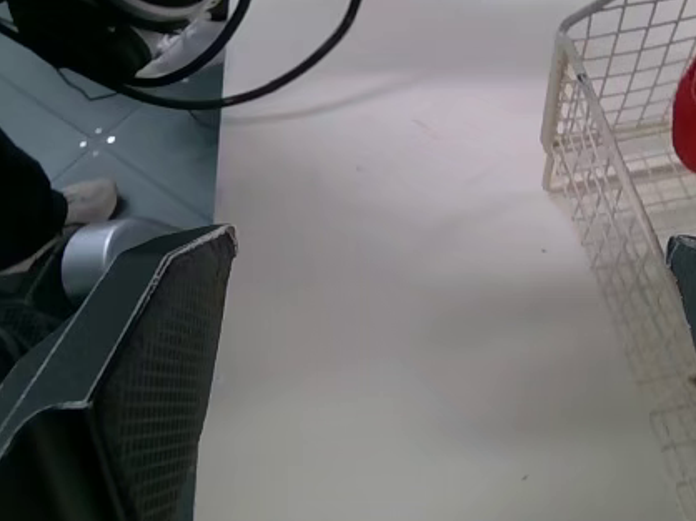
How far back from point (675, 242) is point (485, 172) along the optical axis in centimetres? -> 22.7 cm
How far back from the lens is point (678, 210) in centimetres? -> 29.0 cm
Tell me the distance from the camera to point (293, 242). I need it in centimetres. -> 32.7 cm
